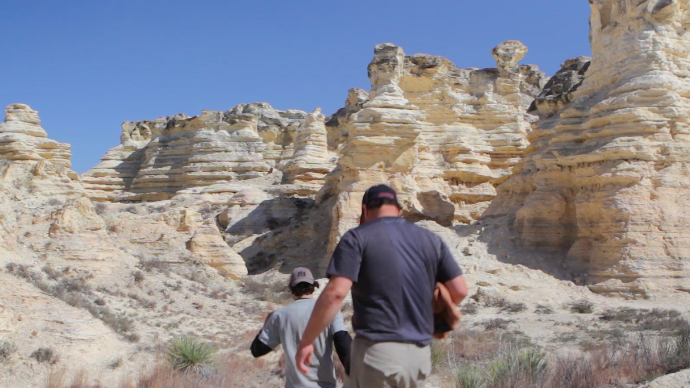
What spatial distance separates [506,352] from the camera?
7881 mm

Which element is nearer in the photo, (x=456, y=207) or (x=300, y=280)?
(x=300, y=280)

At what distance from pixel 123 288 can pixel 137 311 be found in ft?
4.20

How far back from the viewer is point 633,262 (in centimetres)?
1523

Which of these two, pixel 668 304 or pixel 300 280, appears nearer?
pixel 300 280

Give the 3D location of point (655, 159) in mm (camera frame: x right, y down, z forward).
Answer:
(7498, -831, 15735)

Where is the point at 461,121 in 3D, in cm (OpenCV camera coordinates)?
(518, -326, 2874)

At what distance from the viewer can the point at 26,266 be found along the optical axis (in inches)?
461

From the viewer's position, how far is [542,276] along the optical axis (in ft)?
54.6

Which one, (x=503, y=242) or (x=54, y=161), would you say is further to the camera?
(x=54, y=161)

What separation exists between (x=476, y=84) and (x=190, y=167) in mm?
17248

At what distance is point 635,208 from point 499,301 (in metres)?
3.95

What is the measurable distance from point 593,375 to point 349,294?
11.9m

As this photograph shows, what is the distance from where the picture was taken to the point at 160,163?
3925 centimetres

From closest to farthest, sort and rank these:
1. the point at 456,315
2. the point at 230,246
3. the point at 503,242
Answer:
1. the point at 456,315
2. the point at 503,242
3. the point at 230,246

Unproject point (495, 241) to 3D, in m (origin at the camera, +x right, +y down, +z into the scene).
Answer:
(4.27, 1.36, 18.38)

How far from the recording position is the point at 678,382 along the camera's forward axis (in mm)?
5268

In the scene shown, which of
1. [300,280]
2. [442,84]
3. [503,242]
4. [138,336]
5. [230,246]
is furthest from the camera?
[442,84]

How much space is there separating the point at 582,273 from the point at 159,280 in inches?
413

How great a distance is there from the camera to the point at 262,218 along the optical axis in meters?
25.3

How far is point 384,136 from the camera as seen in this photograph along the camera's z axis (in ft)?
68.3

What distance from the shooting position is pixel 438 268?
3.40 meters

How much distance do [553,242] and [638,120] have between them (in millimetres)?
3974
